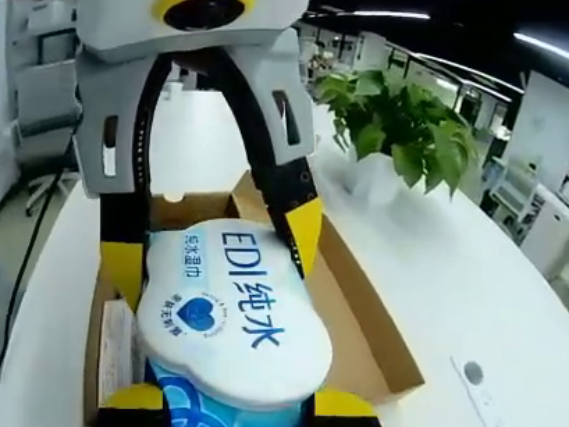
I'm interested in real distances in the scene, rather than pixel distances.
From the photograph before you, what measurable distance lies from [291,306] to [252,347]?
0.085ft

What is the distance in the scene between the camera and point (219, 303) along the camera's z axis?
106mm

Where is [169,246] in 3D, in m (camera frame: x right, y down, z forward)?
(-0.055, 0.015, 0.131)

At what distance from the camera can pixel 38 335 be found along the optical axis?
0.729ft

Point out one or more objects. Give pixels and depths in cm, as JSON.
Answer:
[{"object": "white paper", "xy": [116, 342], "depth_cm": 19.6}]

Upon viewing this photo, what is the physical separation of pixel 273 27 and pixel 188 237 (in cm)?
10.4

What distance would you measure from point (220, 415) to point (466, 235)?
2.542 feet

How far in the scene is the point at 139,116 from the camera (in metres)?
0.108

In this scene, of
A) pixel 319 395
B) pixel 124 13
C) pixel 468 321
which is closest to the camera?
pixel 124 13

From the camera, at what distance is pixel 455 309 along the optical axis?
42.2cm

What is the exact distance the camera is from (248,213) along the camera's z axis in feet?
1.194

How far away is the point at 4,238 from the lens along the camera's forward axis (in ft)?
3.943

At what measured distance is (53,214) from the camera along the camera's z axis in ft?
4.889

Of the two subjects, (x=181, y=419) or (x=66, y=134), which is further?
(x=66, y=134)

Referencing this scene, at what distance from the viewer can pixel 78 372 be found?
0.689ft

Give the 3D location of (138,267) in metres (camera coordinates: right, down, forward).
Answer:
(-0.065, 0.024, 0.119)

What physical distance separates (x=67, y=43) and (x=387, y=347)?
327.5 centimetres

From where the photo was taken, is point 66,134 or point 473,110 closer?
point 66,134
